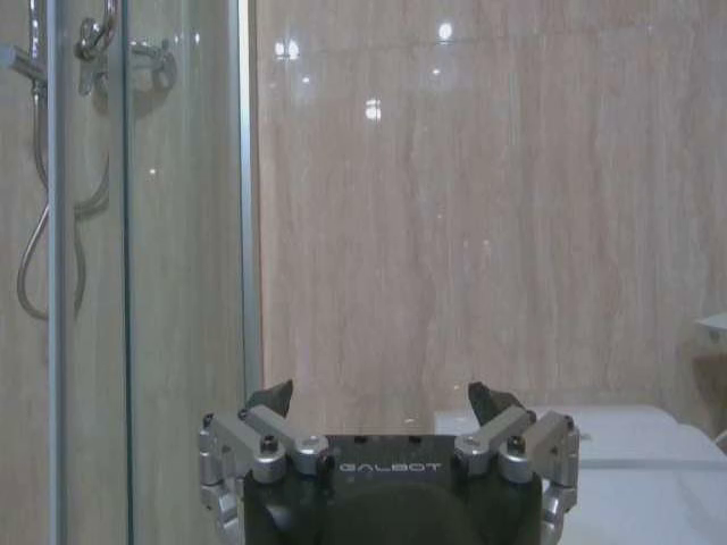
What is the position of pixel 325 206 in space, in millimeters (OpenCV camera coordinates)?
(-91, -129, 847)

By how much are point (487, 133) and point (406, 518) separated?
0.81 metres

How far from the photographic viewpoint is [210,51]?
74.9 cm

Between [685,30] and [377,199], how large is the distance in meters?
0.72

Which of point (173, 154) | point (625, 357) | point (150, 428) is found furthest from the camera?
point (625, 357)

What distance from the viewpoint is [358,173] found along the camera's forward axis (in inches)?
33.12

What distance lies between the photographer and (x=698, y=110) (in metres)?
0.79

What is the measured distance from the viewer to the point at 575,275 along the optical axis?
0.80m

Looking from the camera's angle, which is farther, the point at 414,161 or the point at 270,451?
the point at 414,161

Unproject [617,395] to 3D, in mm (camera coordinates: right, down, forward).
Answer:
(538, 182, 783)

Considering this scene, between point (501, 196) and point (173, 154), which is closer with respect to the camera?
point (173, 154)

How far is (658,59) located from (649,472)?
0.68 m

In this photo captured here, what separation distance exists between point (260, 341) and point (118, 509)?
39.8cm

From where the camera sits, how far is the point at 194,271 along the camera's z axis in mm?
674

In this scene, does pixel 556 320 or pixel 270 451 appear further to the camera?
pixel 556 320

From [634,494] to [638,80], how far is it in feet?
2.22

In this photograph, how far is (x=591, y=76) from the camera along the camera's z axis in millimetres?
802

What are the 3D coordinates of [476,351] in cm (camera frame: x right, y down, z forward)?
(24.4, 11.5, 81.2)

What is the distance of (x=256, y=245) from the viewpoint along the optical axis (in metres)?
0.86

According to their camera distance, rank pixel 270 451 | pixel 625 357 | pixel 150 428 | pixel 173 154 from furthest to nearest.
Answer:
pixel 625 357 → pixel 173 154 → pixel 150 428 → pixel 270 451

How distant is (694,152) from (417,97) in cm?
59.9

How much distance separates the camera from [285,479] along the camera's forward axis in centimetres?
13.3

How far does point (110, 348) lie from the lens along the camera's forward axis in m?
0.48
